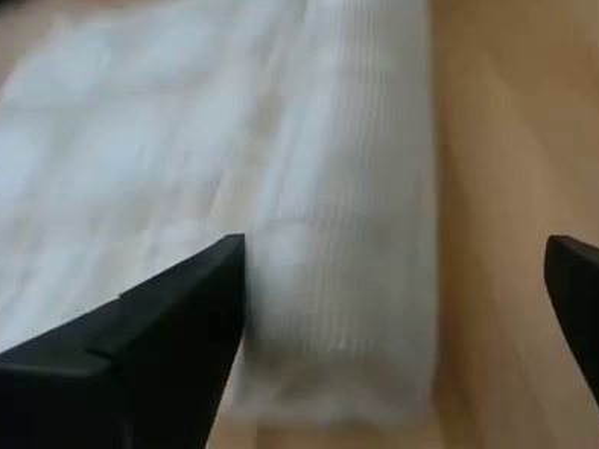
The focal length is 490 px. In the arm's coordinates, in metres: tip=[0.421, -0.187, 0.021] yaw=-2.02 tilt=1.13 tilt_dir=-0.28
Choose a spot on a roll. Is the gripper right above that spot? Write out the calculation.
Roll: at (347, 267)
Spot straight below the gripper: (434, 323)
Gap right in the image ≈ -0.010 m
Gap up in the image ≈ -0.002 m
Image right, in the arm's axes = (cos(yaw), sin(yaw)) = (cos(-2.02), sin(-2.02)) = (-0.434, -0.901)
Image up, in the arm's axes = (-sin(yaw), cos(yaw)) = (0.901, -0.434)
Move = gap right × image right + gap up × image up = -0.010 × (-0.434, -0.901) + (-0.002) × (0.901, -0.434) = (0.003, 0.010) m
Target = tip + move = (0.421, -0.187) + (0.003, 0.010) = (0.424, -0.177) m
Length of the move = √(0.003² + 0.010²) = 0.010 m
Lined up (within 0.02 m)? 0.010 < 0.02, so yes
